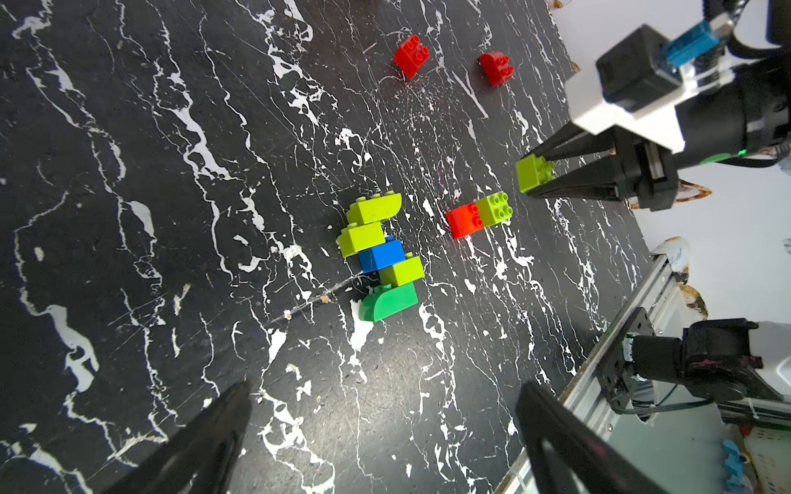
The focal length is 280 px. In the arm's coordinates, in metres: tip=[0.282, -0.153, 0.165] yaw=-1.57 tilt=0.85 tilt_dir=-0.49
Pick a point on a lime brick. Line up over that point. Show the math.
Lime brick: pixel (372, 210)
Where the gripper would land: (297, 353)
Gap right in the image ≈ 0.048 m
Gap up in the image ≈ 0.112 m
Image right, in the arm's axes = (cos(yaw), sin(yaw)) = (cos(-1.57), sin(-1.57)) = (0.001, -1.000)
Image up, in the arm's axes = (-sin(yaw), cos(yaw)) = (1.000, 0.001)
Move = gap right · image right + gap up · image up = 0.048 · (0.001, -1.000) + 0.112 · (1.000, 0.001) = (0.112, -0.048) m
Target = tip + move = (0.282, -0.153) + (0.112, -0.048) = (0.394, -0.201) m
Distance to move = √(0.112² + (-0.048)²) = 0.122 m
Lined up to begin with (within 0.02 m)? 0.122 ≥ 0.02, so no
